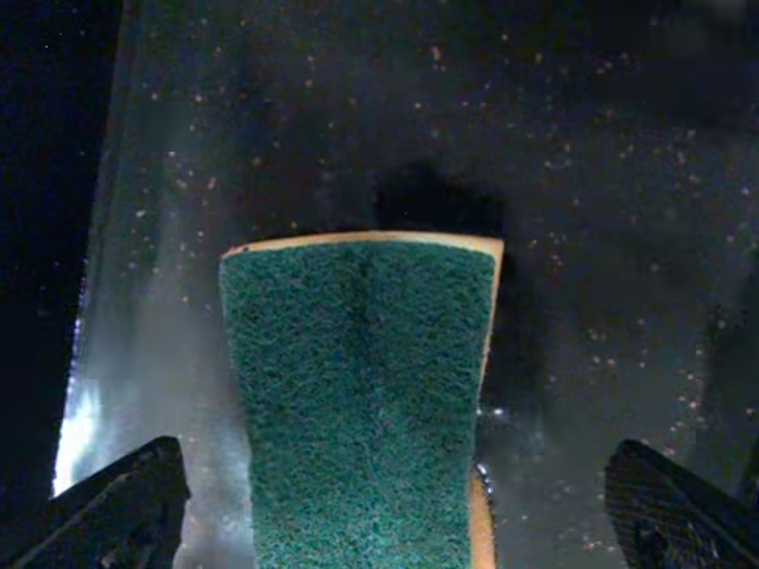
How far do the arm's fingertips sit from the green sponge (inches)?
Around 0.7 in.

